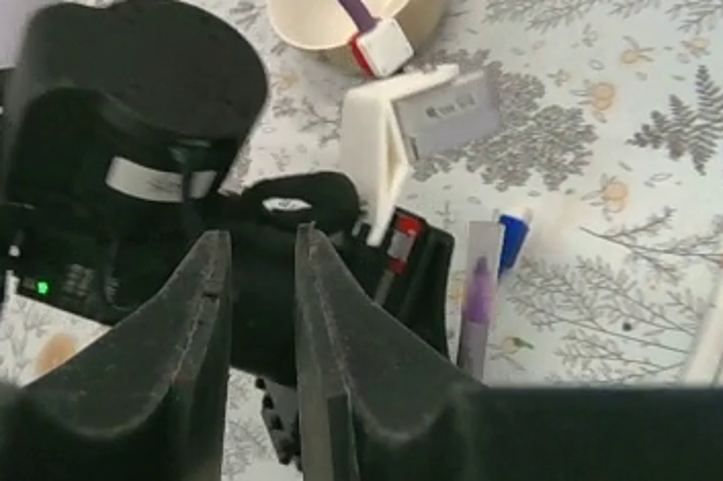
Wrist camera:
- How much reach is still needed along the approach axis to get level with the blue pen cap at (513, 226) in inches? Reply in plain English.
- The blue pen cap at (513, 226) is 6.1 inches ahead.
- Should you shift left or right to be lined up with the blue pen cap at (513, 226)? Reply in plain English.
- Right, judging by the image.
